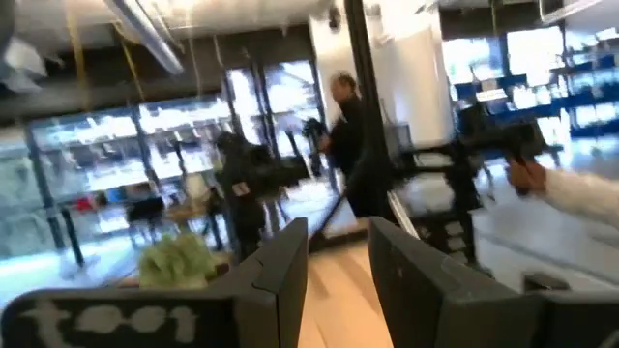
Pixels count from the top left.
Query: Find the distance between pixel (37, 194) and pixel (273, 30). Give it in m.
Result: 3.72
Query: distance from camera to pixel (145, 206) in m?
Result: 3.85
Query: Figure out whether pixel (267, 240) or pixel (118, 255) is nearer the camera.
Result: pixel (267, 240)
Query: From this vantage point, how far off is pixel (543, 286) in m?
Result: 0.39
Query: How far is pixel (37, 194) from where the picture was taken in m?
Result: 3.98
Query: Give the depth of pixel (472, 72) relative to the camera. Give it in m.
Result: 4.18
